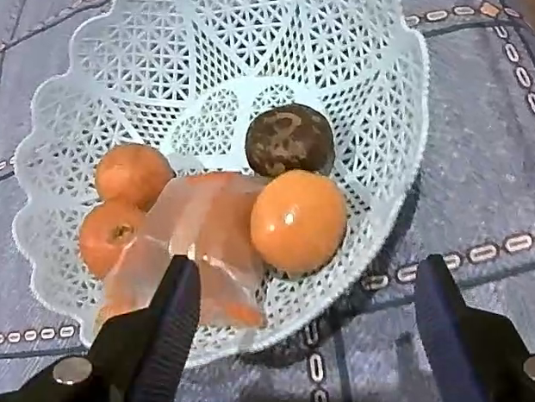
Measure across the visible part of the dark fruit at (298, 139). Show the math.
Physical size ~ 4.0 cm
Endpoints: (244, 144), (332, 136)
Size in the image = sqrt((332 - 244)**2 + (144 - 136)**2) = 88 px
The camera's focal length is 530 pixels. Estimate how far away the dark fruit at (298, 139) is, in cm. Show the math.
Depth = focal length * physical size / size in the image = 530 * 4.0 / 88 = 24.1 cm
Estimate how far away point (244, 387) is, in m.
0.22
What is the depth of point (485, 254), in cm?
20.9
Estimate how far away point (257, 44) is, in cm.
29.5
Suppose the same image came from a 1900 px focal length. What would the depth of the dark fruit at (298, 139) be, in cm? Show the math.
Depth = focal length * physical size / size in the image = 1900 * 4.0 / 88 = 86.4 cm
